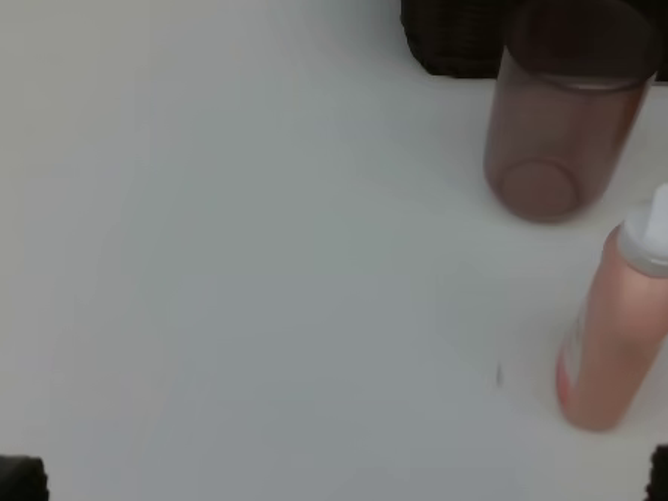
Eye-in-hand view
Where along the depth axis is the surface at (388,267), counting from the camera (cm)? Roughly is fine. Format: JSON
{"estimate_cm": 46}
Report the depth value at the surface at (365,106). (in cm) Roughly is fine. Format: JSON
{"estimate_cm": 52}
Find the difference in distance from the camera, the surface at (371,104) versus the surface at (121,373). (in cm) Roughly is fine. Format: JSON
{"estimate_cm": 10}
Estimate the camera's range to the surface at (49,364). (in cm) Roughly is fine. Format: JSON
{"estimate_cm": 42}
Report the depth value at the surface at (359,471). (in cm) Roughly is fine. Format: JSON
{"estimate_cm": 39}
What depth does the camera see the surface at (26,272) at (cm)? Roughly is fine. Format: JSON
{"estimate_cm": 45}
